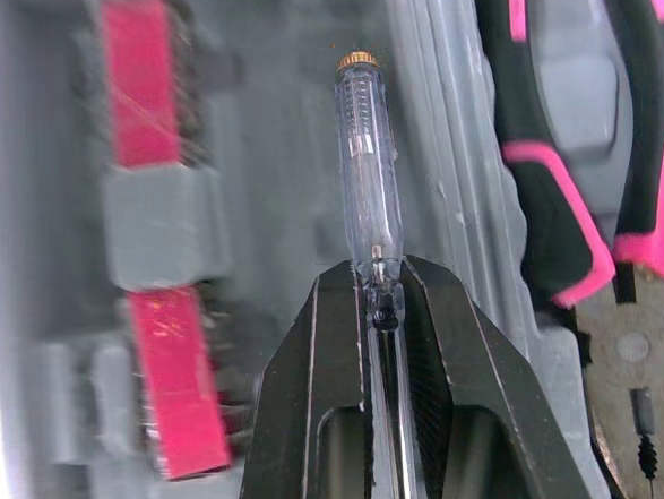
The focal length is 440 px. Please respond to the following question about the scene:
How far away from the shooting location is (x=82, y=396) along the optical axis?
0.360ft

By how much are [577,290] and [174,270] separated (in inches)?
3.72

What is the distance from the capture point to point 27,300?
115 millimetres

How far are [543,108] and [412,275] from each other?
67 millimetres

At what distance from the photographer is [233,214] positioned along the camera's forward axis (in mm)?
121

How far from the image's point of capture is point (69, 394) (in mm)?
109

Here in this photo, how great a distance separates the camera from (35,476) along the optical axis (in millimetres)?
113

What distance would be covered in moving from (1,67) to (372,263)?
11.1cm

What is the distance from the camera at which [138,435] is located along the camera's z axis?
0.352 ft

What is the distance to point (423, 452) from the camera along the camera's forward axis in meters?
0.07

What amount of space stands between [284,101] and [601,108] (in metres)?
0.09

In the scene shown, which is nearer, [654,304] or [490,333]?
[490,333]

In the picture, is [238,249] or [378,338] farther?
[238,249]

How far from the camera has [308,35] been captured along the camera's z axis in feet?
0.41

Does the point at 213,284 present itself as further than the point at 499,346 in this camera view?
Yes

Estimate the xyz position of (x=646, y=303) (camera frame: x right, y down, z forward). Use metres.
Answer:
(0.076, 0.013, 0.104)

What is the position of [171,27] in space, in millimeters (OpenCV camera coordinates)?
(-40, -55, 109)
